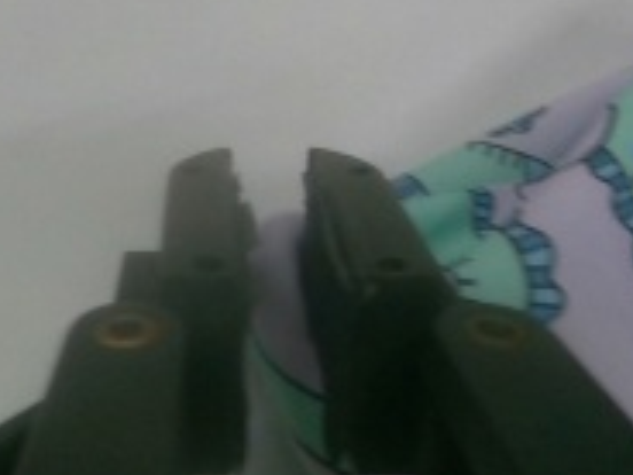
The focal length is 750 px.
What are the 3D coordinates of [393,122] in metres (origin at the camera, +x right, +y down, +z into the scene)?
(0.016, -0.024, 0.159)

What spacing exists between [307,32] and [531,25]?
0.05 metres

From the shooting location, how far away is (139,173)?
140 mm

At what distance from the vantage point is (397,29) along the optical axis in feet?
0.55

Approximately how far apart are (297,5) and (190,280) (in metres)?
0.10

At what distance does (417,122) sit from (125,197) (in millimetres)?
64

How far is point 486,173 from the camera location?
0.448 feet

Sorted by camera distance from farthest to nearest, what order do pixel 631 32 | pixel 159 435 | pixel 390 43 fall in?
pixel 631 32 → pixel 390 43 → pixel 159 435

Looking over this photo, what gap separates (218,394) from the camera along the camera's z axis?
0.262ft

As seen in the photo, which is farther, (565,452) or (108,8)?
(108,8)

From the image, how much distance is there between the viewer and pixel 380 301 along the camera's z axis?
0.08m

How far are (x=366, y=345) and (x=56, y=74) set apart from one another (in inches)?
3.68

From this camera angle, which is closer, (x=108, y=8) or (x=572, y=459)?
(x=572, y=459)

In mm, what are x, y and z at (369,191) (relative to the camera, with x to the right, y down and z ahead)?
(6, -6, 96)

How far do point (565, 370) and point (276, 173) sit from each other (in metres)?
0.09

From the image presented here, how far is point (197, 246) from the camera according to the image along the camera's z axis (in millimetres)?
85

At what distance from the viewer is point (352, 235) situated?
8.6 centimetres

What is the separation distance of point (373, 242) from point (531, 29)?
0.11 meters

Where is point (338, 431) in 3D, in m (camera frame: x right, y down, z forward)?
(0.002, 0.021, 0.085)

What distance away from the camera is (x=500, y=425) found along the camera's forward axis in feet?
0.21

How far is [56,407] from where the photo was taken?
0.200 ft

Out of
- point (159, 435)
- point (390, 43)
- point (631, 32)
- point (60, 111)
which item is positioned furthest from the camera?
point (631, 32)

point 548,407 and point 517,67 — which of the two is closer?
point 548,407
